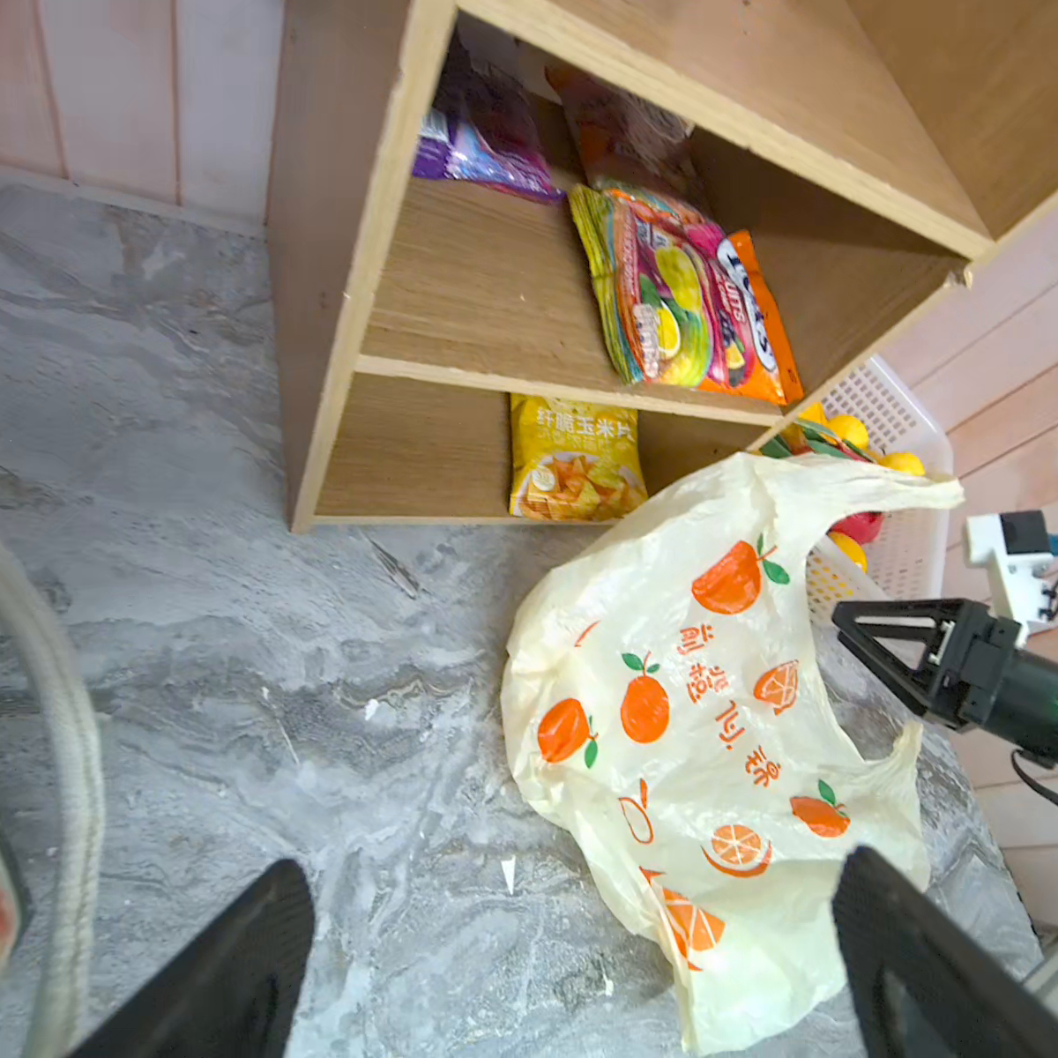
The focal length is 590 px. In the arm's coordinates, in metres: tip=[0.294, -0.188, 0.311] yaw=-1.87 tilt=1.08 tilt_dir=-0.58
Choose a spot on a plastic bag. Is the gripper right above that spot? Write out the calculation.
Plastic bag: pixel (681, 751)
Where the gripper would land: (311, 920)
Gap right in the image ≈ 0.250 m
Gap up in the image ≈ 0.106 m
Image right, in the arm's axes = (cos(yaw), sin(yaw)) = (cos(-1.87), sin(-1.87)) = (-0.295, -0.956)
Image up, in the arm's axes = (-sin(yaw), cos(yaw)) = (0.956, -0.295)
Move = gap right × image right + gap up × image up = 0.250 × (-0.295, -0.956) + 0.106 × (0.956, -0.295) = (0.028, -0.270) m
New position = tip + move = (0.294, -0.188) + (0.028, -0.270) = (0.322, -0.458) m
Distance to move = √(0.028² + (-0.270)²) = 0.271 m
Lined up (within 0.02 m)? 0.271 ≥ 0.02, so no
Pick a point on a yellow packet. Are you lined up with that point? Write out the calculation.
Yellow packet: pixel (575, 443)
Where the gripper would land: (311, 920)
Gap right in the image ≈ 0.137 m
Gap up in the image ≈ 0.327 m
Image right, in the arm's axes = (cos(yaw), sin(yaw)) = (cos(-1.87), sin(-1.87)) = (-0.295, -0.956)
Image up, in the arm's axes = (-sin(yaw), cos(yaw)) = (0.956, -0.295)
Move = gap right × image right + gap up × image up = 0.137 × (-0.295, -0.956) + 0.327 × (0.956, -0.295) = (0.272, -0.227) m
New position = tip + move = (0.294, -0.188) + (0.272, -0.227) = (0.566, -0.415) m
Distance to move = √(0.272² + (-0.227)²) = 0.354 m
Lined up (within 0.02 m)? 0.354 ≥ 0.02, so no
